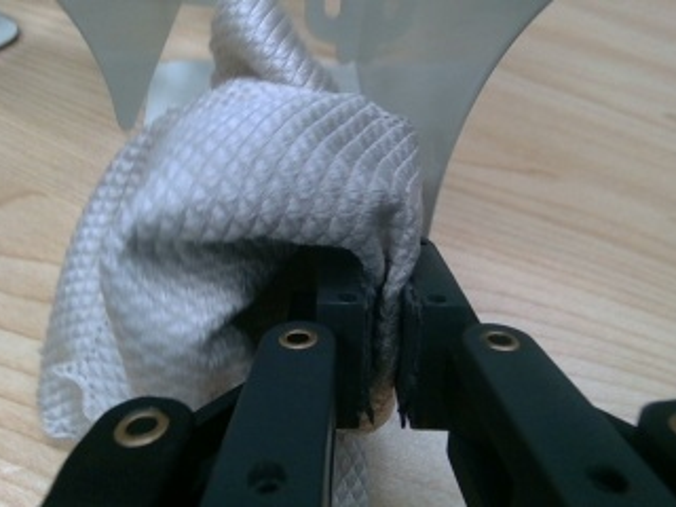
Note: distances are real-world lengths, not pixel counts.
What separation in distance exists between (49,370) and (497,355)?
9.2 cm

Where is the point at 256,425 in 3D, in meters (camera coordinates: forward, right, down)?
(0.055, -0.010, 0.021)

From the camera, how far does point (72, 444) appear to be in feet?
0.33

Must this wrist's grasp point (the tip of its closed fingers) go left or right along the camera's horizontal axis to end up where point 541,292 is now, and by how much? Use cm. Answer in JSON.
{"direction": "right", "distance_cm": 5.9}

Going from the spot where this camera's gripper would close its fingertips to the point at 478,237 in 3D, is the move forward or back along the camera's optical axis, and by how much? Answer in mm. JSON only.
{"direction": "forward", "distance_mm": 48}

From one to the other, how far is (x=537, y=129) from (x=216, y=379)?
0.17m

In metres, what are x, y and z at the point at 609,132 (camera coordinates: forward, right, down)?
(0.196, 0.116, -0.052)

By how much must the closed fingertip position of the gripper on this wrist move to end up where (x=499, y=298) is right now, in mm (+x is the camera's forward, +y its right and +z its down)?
(36, 44, 8)

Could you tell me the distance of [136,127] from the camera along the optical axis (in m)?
0.17

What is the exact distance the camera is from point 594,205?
0.17 m

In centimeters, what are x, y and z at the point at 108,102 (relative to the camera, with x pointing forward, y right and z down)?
(18.2, -9.2, -6.0)

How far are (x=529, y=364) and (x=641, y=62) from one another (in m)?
0.23

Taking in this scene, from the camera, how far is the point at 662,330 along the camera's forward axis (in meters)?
0.15

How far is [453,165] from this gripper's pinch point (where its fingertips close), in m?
0.09

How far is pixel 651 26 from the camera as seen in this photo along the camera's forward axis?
24.4 centimetres

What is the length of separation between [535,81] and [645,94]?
5.2cm

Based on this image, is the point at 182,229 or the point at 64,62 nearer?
the point at 182,229

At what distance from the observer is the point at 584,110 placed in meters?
0.20

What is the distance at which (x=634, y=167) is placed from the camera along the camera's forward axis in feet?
0.61

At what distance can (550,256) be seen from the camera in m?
0.16

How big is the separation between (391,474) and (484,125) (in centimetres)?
14.1

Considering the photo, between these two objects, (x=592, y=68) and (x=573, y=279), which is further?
(x=592, y=68)

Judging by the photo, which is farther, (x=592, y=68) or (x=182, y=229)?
(x=592, y=68)

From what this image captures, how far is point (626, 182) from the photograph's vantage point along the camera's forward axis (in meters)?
0.18

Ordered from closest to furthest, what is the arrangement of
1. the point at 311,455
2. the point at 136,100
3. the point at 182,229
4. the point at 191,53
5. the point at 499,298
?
the point at 311,455, the point at 182,229, the point at 499,298, the point at 136,100, the point at 191,53

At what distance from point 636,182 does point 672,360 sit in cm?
7.4

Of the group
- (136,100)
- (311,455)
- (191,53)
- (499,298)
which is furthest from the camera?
(191,53)
